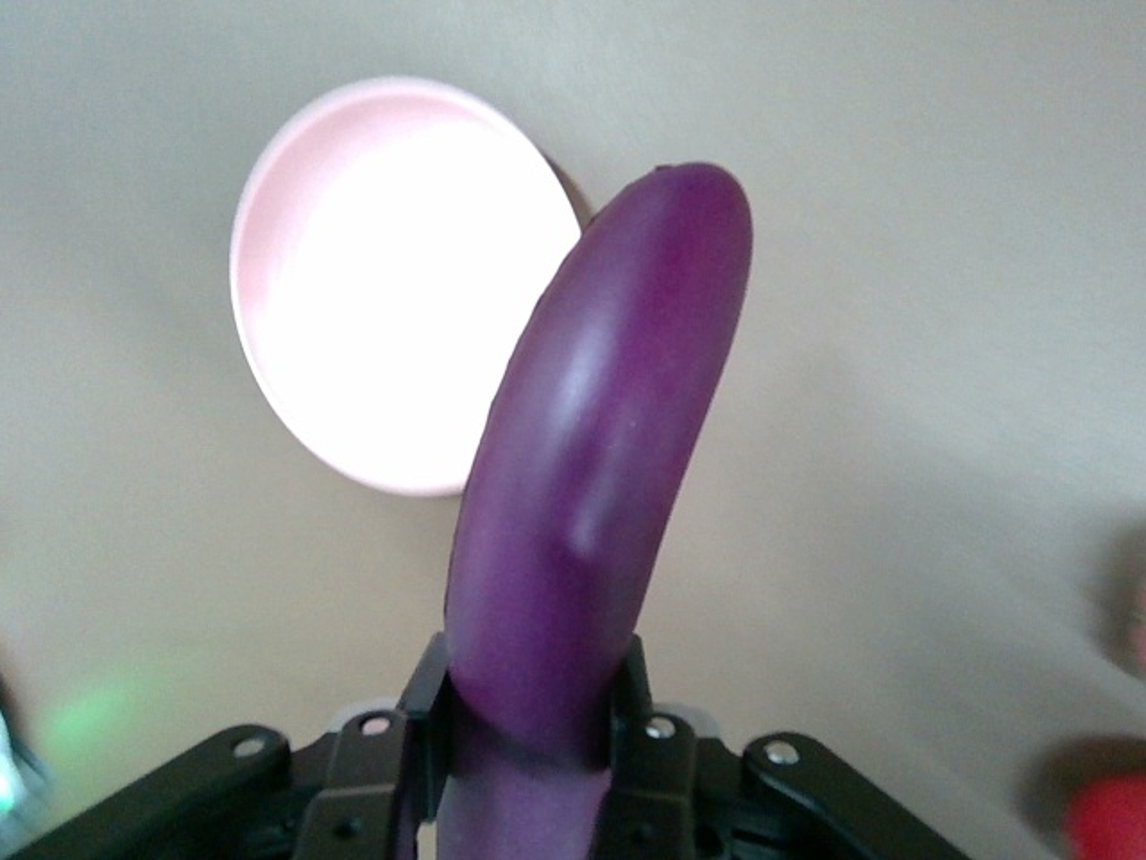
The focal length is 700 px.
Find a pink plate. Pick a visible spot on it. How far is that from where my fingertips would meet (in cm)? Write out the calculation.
Where the fingertips would meet: at (535, 700), depth ≈ 16.4 cm
Pink plate: at (403, 223), depth ≈ 35.7 cm
Ahead = object depth - fingertip depth = 35.7 - 16.4 = 19.3 cm
Right of the fingertips ≈ -8.0 cm
Down from the fingertips ≈ -17.3 cm
Distance = √(ahead² + right² + down²) = √(19.3² + (-8.0)² + (-17.3)²) = 27.1 cm
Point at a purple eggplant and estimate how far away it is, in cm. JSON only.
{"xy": [615, 368], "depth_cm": 11.0}
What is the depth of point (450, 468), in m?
0.366
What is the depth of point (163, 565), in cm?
46.2
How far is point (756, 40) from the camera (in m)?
0.304
